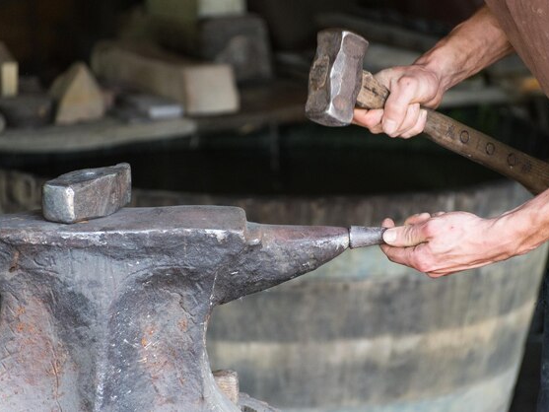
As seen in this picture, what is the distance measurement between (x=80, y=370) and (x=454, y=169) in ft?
7.76

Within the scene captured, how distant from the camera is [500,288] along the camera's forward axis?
9.92 ft

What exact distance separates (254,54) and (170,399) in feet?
9.59

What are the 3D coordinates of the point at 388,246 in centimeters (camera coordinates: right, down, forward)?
(19, 7, 185)

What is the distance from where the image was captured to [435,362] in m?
2.99

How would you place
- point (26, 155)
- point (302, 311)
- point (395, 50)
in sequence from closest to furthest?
point (302, 311) → point (26, 155) → point (395, 50)

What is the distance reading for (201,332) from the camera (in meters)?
1.69

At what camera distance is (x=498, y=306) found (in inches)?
120

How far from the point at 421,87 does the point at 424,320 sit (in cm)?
101

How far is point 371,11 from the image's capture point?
4828 mm

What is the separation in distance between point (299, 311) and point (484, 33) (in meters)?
0.94

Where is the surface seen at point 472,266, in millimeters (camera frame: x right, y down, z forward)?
(337, 103, 1872)

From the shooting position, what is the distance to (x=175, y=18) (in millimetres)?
4552

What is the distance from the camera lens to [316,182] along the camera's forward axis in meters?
3.83

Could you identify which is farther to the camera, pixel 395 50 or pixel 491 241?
pixel 395 50

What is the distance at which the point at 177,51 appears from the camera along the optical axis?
4.52 metres

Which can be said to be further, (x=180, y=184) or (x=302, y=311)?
(x=180, y=184)

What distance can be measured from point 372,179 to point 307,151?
350 mm

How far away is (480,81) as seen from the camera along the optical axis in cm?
420

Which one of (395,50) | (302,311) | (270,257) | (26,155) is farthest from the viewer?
(395,50)

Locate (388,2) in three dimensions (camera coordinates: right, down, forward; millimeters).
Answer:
(564, -1004, 5439)

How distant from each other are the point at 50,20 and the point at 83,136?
263 centimetres

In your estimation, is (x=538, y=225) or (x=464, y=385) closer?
(x=538, y=225)
